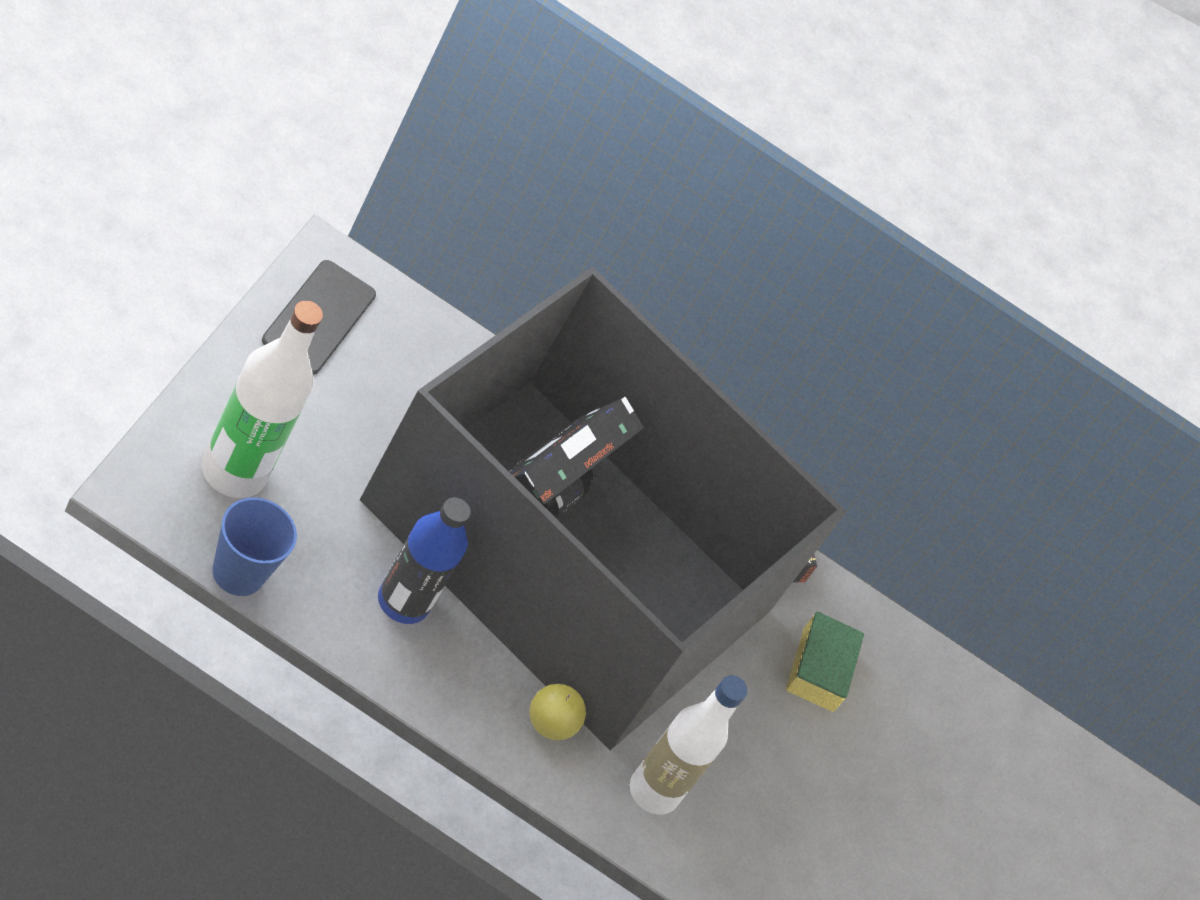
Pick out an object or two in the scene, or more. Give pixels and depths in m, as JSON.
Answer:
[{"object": "phone", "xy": [336, 305], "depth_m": 3.636}, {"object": "cup", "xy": [252, 545], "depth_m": 3.395}]

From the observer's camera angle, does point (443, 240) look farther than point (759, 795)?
Yes

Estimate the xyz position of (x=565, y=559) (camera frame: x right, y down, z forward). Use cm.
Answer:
(-3.7, 11.6, 331.6)

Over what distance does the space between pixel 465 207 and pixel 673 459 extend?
1.993ft

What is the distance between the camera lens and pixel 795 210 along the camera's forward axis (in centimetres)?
377.2

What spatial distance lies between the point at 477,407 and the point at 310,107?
1603mm

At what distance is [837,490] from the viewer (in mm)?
4057

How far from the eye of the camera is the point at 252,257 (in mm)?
4842

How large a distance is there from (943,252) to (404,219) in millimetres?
1542

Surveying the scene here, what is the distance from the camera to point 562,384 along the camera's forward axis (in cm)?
364.5

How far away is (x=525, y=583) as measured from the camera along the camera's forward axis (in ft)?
11.096

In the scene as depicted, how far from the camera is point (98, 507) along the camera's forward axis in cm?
337.6

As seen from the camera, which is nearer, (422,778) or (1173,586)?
(1173,586)

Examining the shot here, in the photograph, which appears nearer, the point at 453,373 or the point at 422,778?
the point at 453,373

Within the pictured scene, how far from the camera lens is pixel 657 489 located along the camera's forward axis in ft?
11.905

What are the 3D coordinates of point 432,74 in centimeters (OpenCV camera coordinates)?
(-21.0, -47.0, 390.0)

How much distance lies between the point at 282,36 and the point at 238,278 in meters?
0.520

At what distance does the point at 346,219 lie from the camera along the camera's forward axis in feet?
16.245
